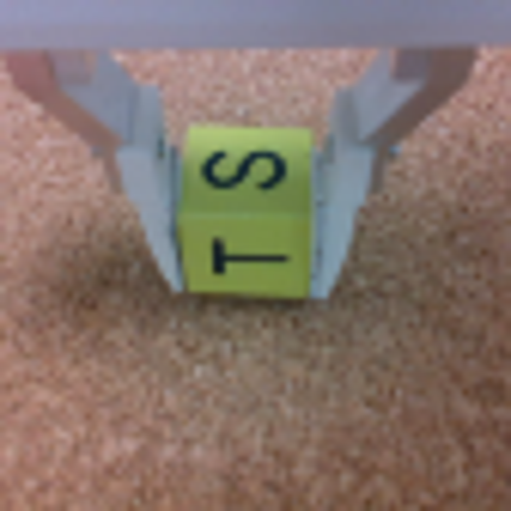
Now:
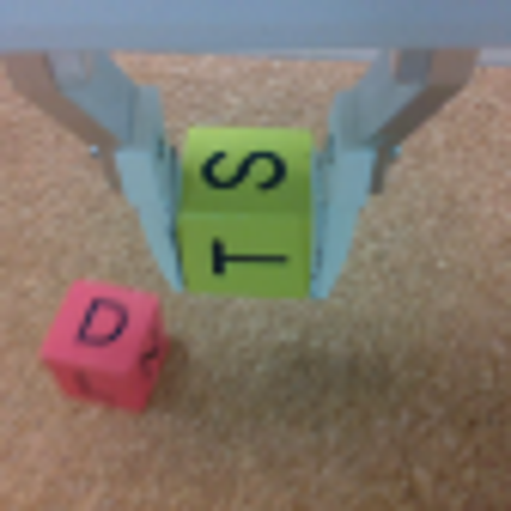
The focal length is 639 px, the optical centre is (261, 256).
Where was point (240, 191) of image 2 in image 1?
moved
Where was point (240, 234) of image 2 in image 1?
moved
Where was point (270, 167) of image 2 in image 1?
moved
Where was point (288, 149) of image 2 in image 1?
moved
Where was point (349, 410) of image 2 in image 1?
out of view
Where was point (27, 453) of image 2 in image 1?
out of view
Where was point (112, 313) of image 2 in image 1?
out of view
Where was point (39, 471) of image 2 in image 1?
out of view
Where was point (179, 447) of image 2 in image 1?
out of view
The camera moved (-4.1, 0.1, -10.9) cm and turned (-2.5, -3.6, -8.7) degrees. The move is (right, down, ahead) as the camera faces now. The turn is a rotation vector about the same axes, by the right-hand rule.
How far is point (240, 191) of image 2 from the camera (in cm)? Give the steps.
Match in image 1: it moved, so can't triangulate
Estimated depth ~ 16.2 cm
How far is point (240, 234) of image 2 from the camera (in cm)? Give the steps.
Match in image 1: it moved, so can't triangulate
Estimated depth ~ 16.5 cm
